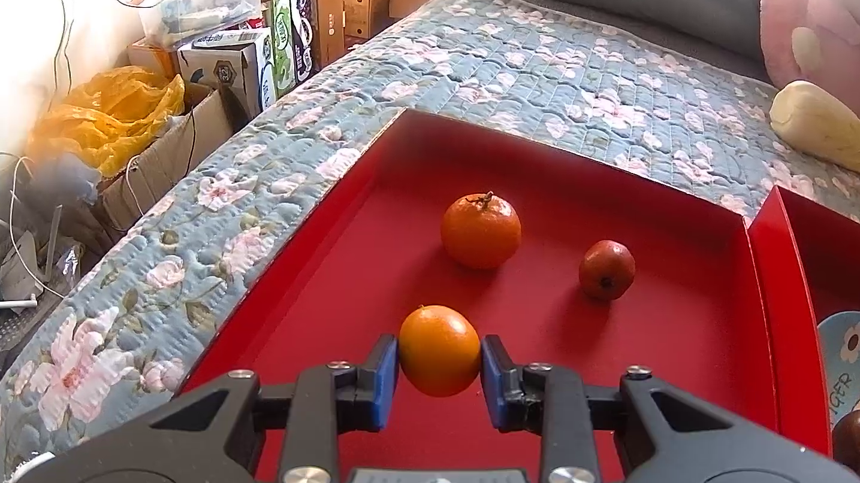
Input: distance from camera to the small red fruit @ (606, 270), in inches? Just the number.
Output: 8.5
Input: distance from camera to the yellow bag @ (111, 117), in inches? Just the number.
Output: 29.5
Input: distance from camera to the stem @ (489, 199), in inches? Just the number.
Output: 8.7
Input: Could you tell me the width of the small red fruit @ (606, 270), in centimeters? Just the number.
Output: 3.2
